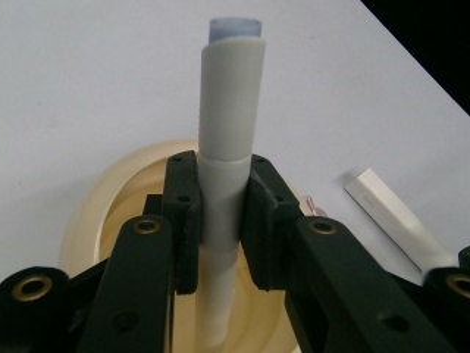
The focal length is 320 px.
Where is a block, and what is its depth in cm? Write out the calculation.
Location: (389, 214)
Endpoints: (389, 234), (412, 212)
Size in pixels = sqrt((412 - 389)^2 + (234 - 212)^2) = 32 px
Actual size: about 2.4 cm
Distance = focal length * actual size / size in pixels = 320 * 2.4 / 32 = 24.0 cm
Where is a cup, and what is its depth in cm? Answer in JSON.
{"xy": [103, 214], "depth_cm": 10.7}
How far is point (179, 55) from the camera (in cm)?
28.5
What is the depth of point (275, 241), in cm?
8.1
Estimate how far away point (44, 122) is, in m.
0.223
